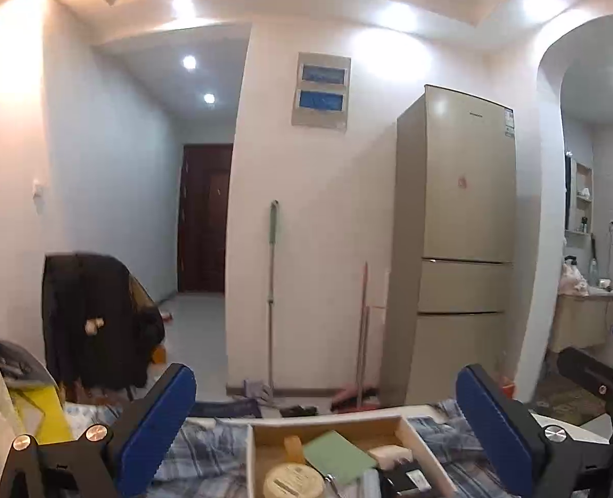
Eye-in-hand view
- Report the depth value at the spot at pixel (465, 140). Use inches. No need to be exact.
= 50
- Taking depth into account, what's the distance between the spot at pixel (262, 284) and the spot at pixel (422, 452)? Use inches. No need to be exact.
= 58
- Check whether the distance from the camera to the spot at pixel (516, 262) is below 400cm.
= Yes.
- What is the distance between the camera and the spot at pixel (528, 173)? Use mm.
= 1499
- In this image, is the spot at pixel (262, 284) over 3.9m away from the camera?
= No.
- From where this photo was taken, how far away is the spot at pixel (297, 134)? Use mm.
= 1736
